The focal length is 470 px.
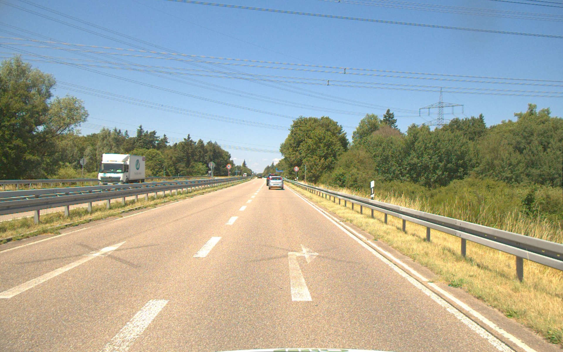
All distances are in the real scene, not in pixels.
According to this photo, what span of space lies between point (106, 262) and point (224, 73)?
39.1 m

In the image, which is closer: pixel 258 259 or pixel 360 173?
pixel 258 259

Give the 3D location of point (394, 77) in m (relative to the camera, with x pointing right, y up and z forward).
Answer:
(9.98, 8.40, 43.74)

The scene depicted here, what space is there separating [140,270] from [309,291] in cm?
299

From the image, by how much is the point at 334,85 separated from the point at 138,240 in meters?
39.2

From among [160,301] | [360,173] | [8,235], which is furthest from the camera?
[360,173]

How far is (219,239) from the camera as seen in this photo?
37.4 ft

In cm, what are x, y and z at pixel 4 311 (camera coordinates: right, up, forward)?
(-316, -148, 532)

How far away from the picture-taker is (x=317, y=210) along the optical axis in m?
21.7

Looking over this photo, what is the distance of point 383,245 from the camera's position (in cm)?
1081

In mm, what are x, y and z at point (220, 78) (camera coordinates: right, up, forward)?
(-6318, 8768, 45968)

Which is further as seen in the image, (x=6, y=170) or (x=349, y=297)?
(x=6, y=170)

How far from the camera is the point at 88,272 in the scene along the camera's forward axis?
24.2 ft

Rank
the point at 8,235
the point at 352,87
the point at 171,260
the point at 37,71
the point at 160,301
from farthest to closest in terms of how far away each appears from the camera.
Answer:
the point at 37,71
the point at 352,87
the point at 8,235
the point at 171,260
the point at 160,301

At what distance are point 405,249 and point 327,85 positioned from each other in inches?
1550

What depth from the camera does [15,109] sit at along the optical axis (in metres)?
50.8

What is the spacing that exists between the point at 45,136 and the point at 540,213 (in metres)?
52.7

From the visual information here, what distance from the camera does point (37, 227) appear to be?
12759 millimetres

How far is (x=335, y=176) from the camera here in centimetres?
4574

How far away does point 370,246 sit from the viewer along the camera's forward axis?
34.8 ft

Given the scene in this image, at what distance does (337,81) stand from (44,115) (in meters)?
37.2

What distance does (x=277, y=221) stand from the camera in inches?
636
